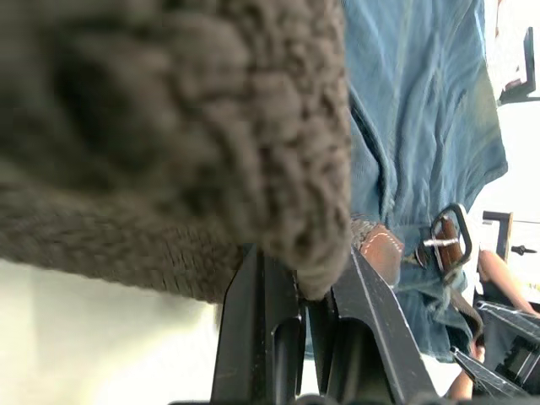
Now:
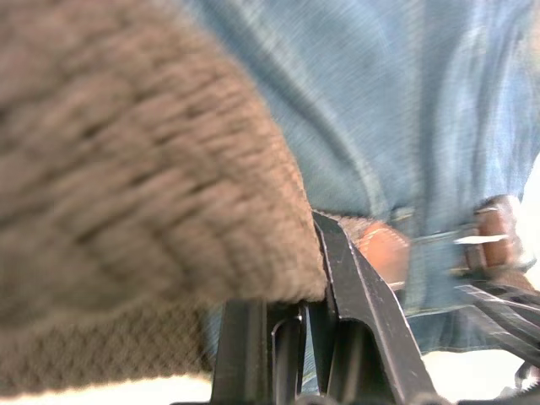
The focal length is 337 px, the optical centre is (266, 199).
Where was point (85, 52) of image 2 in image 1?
out of view
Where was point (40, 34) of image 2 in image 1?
out of view
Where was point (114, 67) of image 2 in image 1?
out of view
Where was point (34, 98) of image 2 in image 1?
out of view
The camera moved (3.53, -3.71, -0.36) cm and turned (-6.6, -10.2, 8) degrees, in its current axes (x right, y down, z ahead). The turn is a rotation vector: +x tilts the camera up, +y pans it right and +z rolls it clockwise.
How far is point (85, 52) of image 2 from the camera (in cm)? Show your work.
Match in image 1: out of view, so can't triangulate
Depth ≈ 6.6 cm
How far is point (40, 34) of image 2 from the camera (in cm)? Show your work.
Match in image 1: out of view, so can't triangulate
Depth ≈ 6.4 cm
